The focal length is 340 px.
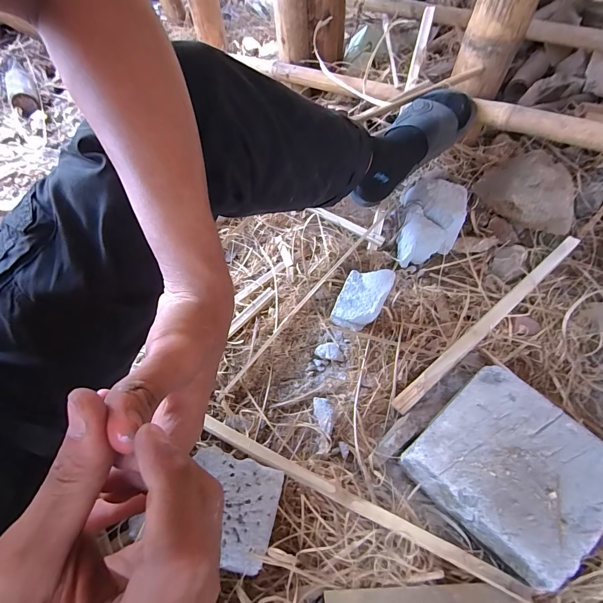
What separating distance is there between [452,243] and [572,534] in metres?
0.49

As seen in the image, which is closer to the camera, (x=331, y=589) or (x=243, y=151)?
(x=243, y=151)

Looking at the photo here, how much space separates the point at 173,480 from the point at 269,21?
1890 millimetres

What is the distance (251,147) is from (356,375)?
0.39 m

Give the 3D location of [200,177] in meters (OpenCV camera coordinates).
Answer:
(-0.067, -0.081, 0.226)

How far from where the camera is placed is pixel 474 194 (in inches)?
31.32

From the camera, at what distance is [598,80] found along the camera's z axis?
42.70 inches

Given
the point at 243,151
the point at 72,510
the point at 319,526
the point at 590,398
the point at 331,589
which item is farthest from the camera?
the point at 590,398

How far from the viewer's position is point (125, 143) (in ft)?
0.71

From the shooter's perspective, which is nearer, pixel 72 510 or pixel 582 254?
pixel 72 510

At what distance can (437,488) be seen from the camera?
0.44m

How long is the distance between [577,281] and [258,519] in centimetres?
71.9

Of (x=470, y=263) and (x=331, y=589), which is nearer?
(x=331, y=589)

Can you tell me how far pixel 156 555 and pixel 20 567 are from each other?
59 mm

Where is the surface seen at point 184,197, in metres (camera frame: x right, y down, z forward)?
(-0.076, -0.067, 0.221)

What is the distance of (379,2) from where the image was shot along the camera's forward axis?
1.14 metres

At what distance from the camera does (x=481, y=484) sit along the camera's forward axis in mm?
416

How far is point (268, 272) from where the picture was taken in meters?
0.65

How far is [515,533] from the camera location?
389 mm

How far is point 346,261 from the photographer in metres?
0.69

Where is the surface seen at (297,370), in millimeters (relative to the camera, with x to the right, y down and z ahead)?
(-8, 119, 577)

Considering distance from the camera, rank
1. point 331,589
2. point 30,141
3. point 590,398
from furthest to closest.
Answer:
point 30,141 > point 590,398 > point 331,589

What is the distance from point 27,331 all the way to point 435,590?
0.52 metres
